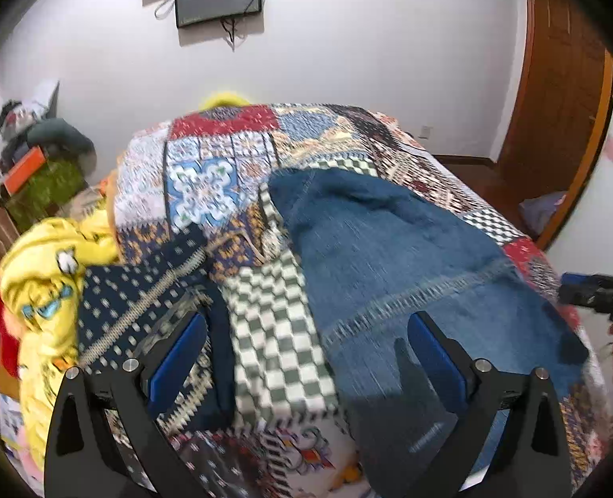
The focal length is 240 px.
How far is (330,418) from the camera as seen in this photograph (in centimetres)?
16.0

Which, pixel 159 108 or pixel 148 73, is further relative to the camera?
pixel 159 108

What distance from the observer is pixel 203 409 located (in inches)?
6.48

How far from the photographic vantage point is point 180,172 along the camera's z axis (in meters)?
0.37

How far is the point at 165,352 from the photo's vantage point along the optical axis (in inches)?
2.78

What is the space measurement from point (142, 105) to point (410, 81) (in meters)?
1.51

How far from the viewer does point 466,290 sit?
0.16m

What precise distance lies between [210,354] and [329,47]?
4.361ft

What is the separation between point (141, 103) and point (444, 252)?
4.646 feet

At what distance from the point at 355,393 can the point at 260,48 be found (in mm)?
1300

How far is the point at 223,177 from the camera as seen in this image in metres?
0.41

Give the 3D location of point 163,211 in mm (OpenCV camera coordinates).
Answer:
(-241, -62, 355)

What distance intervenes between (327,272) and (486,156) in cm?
228.9

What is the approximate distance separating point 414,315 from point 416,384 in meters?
0.05

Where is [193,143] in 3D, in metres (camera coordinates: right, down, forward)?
(-0.217, -0.201, 0.398)

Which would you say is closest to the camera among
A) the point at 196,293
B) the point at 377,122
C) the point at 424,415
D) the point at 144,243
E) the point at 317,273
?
the point at 424,415

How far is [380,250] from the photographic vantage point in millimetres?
178

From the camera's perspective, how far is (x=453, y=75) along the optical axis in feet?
3.46

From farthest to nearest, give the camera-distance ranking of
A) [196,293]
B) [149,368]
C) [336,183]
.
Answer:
[196,293] > [336,183] > [149,368]

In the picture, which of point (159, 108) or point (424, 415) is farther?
point (159, 108)

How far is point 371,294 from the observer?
0.16m

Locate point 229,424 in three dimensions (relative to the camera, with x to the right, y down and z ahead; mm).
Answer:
(-67, 155, 166)

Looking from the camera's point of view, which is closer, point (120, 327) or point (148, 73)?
point (120, 327)
